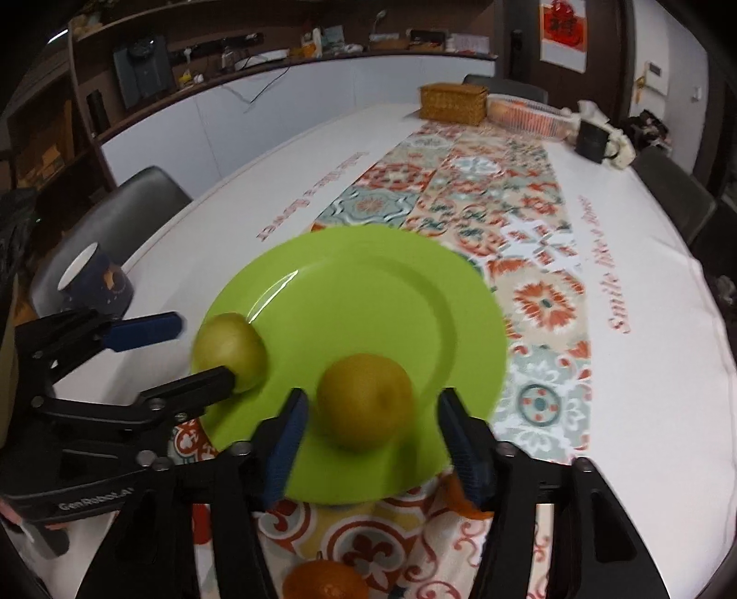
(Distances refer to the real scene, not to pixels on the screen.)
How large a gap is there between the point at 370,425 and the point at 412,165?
389 millimetres

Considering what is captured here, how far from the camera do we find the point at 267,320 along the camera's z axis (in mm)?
209

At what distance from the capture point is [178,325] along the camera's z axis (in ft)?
0.51

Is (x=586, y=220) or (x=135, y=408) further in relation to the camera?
(x=586, y=220)

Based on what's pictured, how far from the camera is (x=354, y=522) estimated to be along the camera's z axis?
4.90 inches

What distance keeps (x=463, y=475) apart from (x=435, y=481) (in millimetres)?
82

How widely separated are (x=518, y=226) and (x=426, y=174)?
16.1 centimetres

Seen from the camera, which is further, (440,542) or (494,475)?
(440,542)

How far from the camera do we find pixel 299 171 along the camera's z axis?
41.3 cm

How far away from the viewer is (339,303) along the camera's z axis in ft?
0.70

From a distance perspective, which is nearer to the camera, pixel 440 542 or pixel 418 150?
pixel 440 542

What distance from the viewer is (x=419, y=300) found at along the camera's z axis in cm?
20.8

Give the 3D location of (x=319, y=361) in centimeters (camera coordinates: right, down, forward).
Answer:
(-3.5, 2.9, 18.5)

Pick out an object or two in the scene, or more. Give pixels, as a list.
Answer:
- small orange citrus [324,580]

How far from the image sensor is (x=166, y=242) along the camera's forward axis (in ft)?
1.09

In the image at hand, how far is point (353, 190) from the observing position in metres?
0.34

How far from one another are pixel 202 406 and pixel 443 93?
2.494 ft

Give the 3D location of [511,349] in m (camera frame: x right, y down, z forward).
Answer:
(0.097, 0.022, 0.183)
